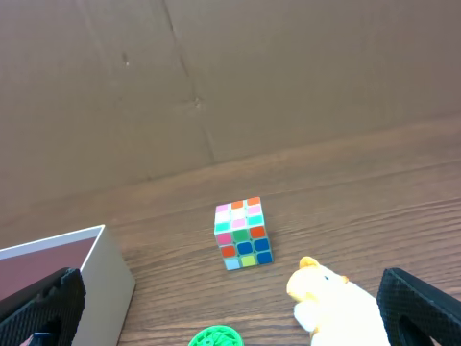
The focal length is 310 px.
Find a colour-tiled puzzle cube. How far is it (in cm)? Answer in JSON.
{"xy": [241, 234], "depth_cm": 34.0}
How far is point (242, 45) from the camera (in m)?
0.537
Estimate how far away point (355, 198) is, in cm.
42.2
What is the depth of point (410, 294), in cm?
7.9
